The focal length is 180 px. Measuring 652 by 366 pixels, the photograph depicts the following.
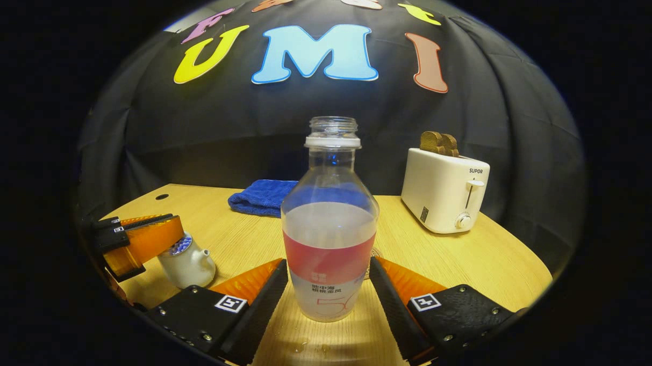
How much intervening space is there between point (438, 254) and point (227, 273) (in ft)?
0.96

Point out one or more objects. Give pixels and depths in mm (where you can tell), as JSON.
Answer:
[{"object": "toaster", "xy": [444, 191], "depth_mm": 224}, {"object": "pink-labelled water bottle", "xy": [330, 225]}]

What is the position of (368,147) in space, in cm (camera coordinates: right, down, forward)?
(10.6, -10.2, 41.3)

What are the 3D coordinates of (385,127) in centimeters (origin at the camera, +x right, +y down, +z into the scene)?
(14.9, -16.1, 39.6)

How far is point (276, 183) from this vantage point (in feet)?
1.37

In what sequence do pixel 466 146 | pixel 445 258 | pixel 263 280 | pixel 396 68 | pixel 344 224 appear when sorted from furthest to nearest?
pixel 466 146 > pixel 396 68 > pixel 445 258 > pixel 263 280 > pixel 344 224

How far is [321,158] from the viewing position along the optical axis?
0.08 m

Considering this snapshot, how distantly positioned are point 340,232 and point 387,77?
47.3 centimetres

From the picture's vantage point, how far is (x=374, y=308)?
0.12 metres

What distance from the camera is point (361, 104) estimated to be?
1.236 ft

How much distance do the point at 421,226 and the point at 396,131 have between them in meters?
0.27

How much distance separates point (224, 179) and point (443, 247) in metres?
0.57

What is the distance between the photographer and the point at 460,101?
0.36 m

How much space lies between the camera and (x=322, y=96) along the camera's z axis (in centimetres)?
36.9

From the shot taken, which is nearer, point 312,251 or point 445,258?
point 312,251

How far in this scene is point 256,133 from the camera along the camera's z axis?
15.58 inches

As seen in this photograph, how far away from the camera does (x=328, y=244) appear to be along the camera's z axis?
0.242ft

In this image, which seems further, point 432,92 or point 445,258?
point 432,92
